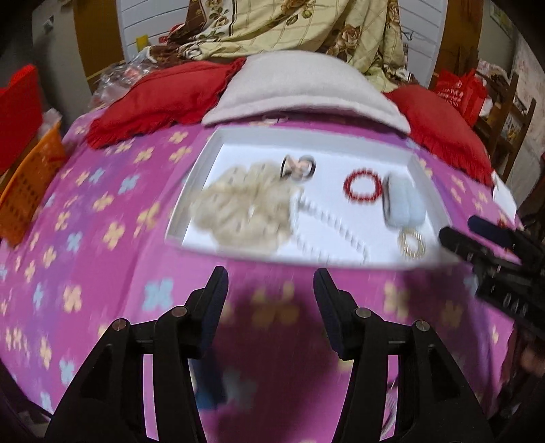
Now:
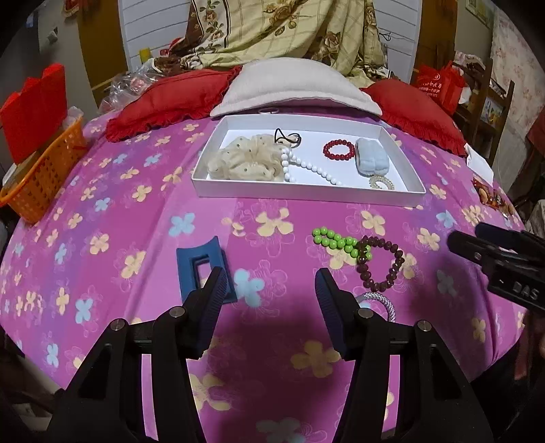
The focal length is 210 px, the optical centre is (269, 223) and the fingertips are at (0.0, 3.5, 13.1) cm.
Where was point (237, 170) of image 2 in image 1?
[227, 228]
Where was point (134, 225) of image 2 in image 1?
[105, 281]
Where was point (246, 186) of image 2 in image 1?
[237, 258]
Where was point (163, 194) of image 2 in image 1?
[136, 243]
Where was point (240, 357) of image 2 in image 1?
out of view
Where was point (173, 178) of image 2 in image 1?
[148, 220]
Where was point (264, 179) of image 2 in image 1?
[263, 241]
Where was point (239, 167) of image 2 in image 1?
[230, 223]
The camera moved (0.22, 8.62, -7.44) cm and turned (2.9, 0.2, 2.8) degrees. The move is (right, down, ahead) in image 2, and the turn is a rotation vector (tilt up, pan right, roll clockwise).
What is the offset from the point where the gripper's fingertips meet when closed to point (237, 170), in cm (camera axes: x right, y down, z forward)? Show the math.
Match in image 1: (227, 228)
Lens distortion: small
Without the rotation = (227, 228) rotated by (-2.9, -0.2, -2.8) degrees = (227, 241)
Parallax in y = 241 - 170 = 71 px
Pixels from centre = 241 - 223 = 18 px
Depth = (focal length * move down - pixels from centre * move ahead) / parallax = (210 * 8.62 - 18 * (-7.44)) / 71 = (1810.2 - (-133.92)) / 71 = 1944.12 / 71 = 27.4 cm
Right of the camera ≈ -4.3 cm
Down from the camera ≈ -7.1 cm
Offset = (right, down, depth) - fingertips = (-4.3, -7.1, 27.4) - (0.0, 3.5, 13.1) = (-4.3, -10.6, 14.3) cm
Between the fingers? no
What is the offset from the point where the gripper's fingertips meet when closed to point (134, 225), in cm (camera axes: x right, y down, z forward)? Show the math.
Match in image 1: (105, 281)
Lens distortion: too large to triangulate
Depth by eye ≈ 25.3 cm
Right of the camera ≈ -19.2 cm
Down from the camera ≈ 0.3 cm
Offset = (right, down, depth) - fingertips = (-19.2, 0.3, 25.3) - (0.0, 3.5, 13.1) = (-19.2, -3.2, 12.2) cm
Between the fingers? no
